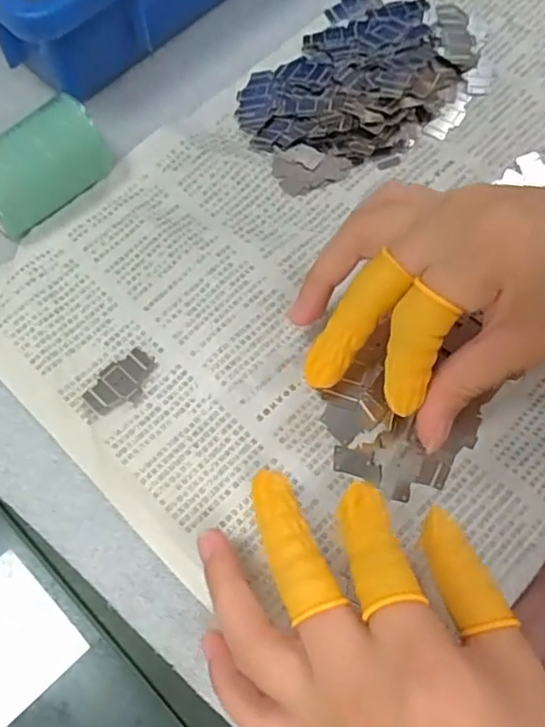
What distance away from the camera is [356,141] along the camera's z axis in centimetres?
32.2

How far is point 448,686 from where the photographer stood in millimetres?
162

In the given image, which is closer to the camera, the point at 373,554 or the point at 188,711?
the point at 373,554

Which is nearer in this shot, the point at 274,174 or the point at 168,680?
the point at 168,680

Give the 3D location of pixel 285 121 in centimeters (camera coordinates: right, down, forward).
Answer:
(0.6, -12.7, 32.7)

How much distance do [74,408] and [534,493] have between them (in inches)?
8.08

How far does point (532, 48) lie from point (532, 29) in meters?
0.01

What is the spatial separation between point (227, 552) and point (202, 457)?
0.195ft

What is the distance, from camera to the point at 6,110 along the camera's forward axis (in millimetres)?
327

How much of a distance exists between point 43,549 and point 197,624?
0.241ft

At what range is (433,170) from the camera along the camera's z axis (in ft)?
1.05

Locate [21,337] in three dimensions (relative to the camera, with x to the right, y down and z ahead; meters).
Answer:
(-0.120, -0.012, 0.272)

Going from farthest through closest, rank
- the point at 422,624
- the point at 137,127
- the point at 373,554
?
the point at 137,127 > the point at 373,554 > the point at 422,624

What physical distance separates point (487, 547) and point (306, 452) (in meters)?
0.08

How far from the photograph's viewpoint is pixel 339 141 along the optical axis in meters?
0.32

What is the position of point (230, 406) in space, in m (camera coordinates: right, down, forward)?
(-0.019, 0.020, 0.265)

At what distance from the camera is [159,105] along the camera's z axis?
0.34 m

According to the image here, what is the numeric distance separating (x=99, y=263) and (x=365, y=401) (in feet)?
0.48

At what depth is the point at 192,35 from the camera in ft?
1.15

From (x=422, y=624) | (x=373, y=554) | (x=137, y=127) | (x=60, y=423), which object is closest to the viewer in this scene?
(x=422, y=624)

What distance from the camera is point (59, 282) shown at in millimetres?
286

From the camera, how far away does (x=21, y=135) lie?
275 mm
